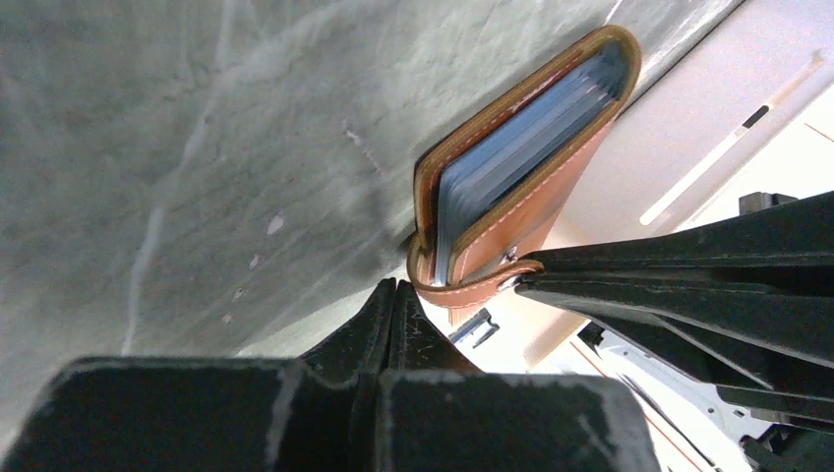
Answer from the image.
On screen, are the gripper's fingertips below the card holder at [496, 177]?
yes
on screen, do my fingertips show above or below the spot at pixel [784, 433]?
above
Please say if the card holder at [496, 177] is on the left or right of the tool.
right
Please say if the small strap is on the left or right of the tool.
right
